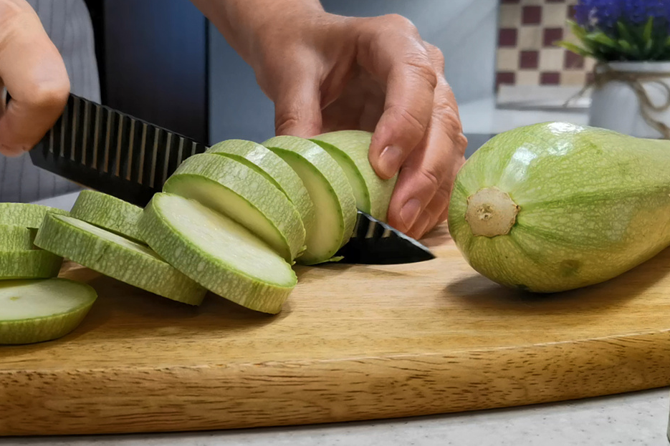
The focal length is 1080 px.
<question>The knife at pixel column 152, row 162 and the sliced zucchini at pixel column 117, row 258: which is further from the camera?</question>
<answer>knife</answer>
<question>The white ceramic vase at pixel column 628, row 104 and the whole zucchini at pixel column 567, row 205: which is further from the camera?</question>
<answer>white ceramic vase</answer>
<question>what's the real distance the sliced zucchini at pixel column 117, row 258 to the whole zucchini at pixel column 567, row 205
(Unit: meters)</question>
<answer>0.193</answer>
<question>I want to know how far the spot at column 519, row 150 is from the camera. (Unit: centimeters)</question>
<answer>47.7</answer>
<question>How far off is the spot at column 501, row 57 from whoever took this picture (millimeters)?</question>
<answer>1140</answer>
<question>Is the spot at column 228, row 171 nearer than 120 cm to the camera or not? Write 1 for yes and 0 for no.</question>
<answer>1</answer>
